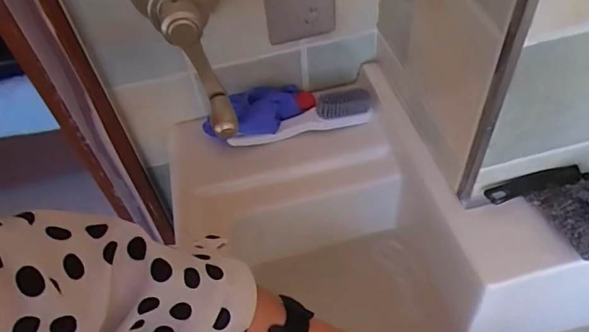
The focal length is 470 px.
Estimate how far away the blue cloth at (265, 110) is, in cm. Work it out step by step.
Edges: (202, 127), (314, 99)
Real size ≈ 15.0 cm
Apparent size = √((314 - 202)² + (127 - 99)²) = 115 px
Depth = focal length · real size / apparent size = 470 · 15.0 / 115 = 61.3 cm
